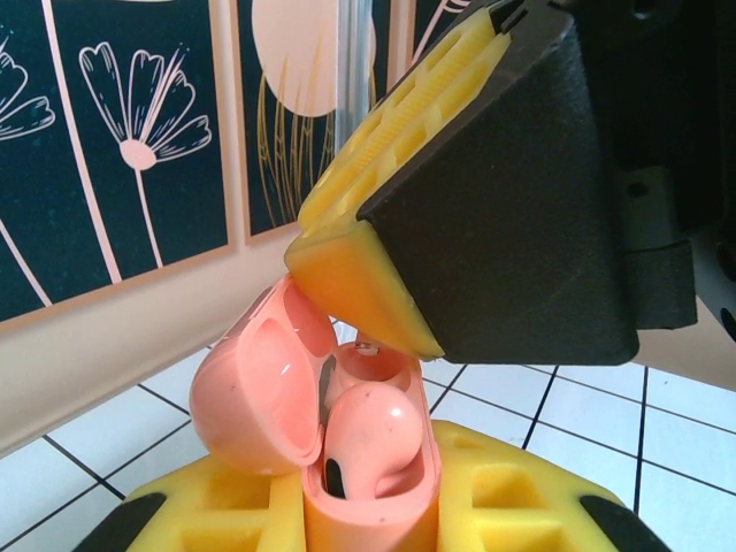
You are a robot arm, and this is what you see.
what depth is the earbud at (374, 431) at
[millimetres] 70 mm
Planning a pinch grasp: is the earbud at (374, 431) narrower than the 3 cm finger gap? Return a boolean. True
